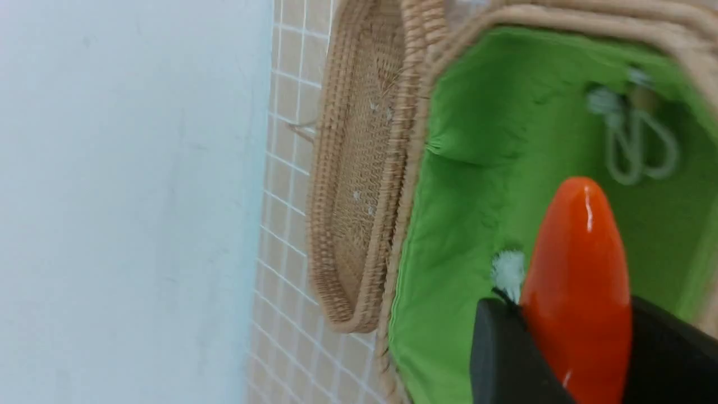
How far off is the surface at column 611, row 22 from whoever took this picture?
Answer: 18.1 centimeters
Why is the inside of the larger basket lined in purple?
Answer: It isn't purple; the lining is green.
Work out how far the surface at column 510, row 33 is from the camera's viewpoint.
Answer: 21.2 centimeters
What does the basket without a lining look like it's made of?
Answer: Woven wicker
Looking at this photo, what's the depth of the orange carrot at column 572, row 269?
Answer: 9.2 centimeters
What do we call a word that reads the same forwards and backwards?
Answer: A word that reads the same both ways is called a palindrome.
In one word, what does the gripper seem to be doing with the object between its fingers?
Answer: Holding
